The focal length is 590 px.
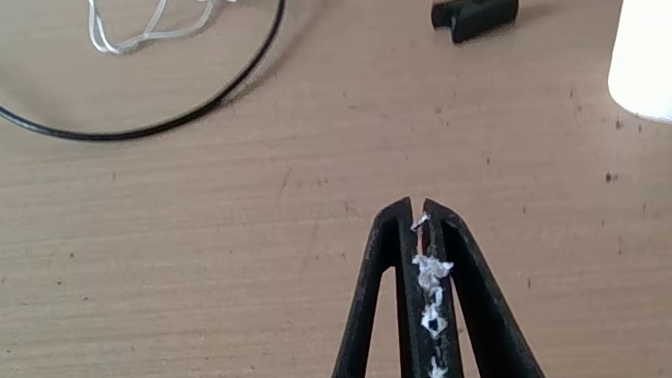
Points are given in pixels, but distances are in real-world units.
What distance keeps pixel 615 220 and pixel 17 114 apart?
1.354 ft

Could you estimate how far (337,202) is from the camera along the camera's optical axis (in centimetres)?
33.5

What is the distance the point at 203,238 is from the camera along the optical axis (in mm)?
330

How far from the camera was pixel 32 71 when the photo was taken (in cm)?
48.6

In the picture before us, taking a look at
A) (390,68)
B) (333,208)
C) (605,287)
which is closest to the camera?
(605,287)

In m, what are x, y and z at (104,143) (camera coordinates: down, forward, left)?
(-0.030, 0.406, 0.156)

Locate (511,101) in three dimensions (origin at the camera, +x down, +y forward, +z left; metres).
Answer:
(-0.056, 0.376, -0.113)

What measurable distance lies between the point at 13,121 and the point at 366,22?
0.270 m

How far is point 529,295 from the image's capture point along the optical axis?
271 mm

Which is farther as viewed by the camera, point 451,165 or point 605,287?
point 451,165

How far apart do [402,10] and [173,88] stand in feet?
0.607

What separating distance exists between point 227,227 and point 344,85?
0.457 feet

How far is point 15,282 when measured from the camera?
0.328 meters

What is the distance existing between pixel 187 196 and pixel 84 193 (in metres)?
0.070

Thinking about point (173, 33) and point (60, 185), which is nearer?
point (60, 185)

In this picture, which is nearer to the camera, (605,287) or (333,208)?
(605,287)

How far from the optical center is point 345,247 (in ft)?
1.018

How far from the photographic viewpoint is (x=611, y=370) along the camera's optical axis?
0.779ft

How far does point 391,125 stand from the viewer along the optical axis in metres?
0.377

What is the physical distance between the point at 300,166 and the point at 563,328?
18.1cm

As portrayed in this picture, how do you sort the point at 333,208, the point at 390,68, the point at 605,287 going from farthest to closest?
the point at 390,68, the point at 333,208, the point at 605,287

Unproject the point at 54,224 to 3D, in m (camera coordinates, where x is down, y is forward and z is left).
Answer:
(0.022, 0.357, 0.168)

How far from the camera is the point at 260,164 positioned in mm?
368
